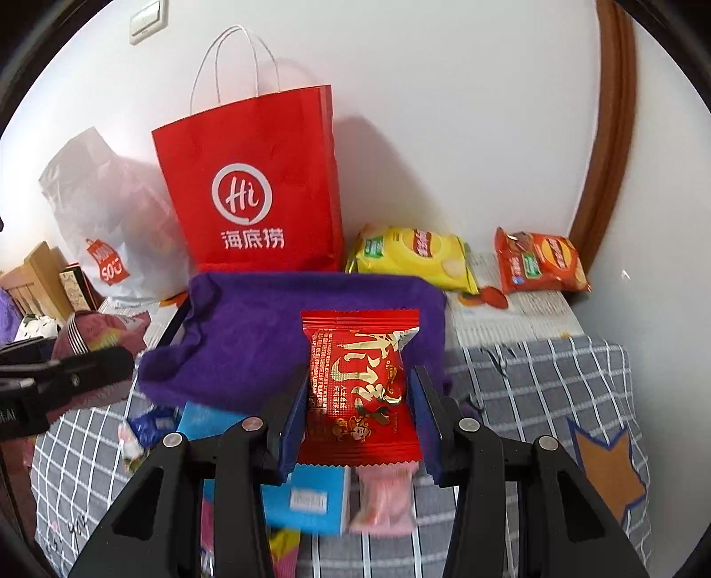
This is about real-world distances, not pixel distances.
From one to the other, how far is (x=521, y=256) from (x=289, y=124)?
1.248 feet

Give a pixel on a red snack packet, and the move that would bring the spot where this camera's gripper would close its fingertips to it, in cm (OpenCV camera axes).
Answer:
(360,383), offset (-0.1, -0.5, -2.6)

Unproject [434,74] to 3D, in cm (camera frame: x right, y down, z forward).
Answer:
(10.4, -32.3, 27.7)

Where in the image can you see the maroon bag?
(102, 334)

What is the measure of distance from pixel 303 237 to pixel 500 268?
0.31 m

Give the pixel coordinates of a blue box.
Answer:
[307,494]

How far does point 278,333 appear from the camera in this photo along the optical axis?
33.0cm

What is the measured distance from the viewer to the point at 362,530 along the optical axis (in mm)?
172

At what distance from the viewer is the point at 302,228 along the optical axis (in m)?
0.32

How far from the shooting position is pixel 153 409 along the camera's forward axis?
22.3 cm

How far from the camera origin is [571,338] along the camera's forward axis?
29.9 centimetres

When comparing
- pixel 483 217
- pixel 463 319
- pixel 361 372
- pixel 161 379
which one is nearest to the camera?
pixel 361 372

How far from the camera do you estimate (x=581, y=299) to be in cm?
44.4

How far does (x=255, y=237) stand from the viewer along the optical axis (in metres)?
0.34

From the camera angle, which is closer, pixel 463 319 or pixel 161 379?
pixel 161 379

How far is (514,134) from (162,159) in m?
0.51

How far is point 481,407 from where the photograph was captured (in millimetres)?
250

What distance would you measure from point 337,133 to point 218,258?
0.25 m

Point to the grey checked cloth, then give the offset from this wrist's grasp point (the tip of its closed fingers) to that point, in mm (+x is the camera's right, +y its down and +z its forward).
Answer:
(533, 383), offset (202, 58, 138)

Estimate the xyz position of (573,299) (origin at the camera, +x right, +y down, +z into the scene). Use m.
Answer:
(0.468, -0.008, 0.472)
